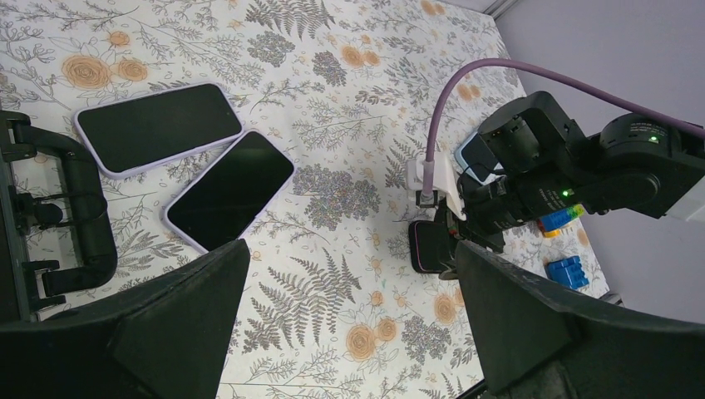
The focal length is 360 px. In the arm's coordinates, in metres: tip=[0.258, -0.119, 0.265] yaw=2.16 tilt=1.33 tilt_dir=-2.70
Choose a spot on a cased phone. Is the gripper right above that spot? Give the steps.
Cased phone: at (427, 246)
Where the gripper would land: (218, 311)
Error right in the picture: about 0.269 m
Error up in the picture: about 0.107 m
Picture right, in the arm's axes = (cos(yaw), sin(yaw)) = (cos(2.16), sin(2.16)) = (-0.556, 0.831)
Picture up, in the arm's axes = (-sin(yaw), cos(yaw)) = (-0.831, -0.556)
Move = error right * picture right + error up * picture up = 0.269 * (-0.556, 0.831) + 0.107 * (-0.831, -0.556) = (-0.238, 0.164) m
Target = tip + move = (0.258, -0.119) + (-0.238, 0.164) = (0.020, 0.045) m
Length of the move = sqrt((-0.238)^2 + 0.164^2) = 0.289 m
Lined up (within 0.02 m)? 0.289 >= 0.02, so no
